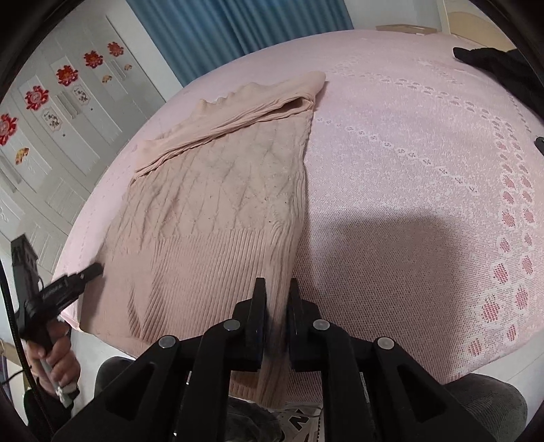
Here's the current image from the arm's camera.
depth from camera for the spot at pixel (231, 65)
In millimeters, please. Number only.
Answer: 944
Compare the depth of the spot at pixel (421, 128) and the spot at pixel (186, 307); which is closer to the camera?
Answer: spot at pixel (186, 307)
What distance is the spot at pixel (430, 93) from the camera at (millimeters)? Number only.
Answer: 197
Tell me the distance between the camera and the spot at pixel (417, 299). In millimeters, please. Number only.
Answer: 94
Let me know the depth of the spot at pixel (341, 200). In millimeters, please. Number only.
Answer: 150
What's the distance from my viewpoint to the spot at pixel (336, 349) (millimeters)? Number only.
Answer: 63
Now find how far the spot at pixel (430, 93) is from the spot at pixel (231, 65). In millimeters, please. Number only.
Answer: 1198
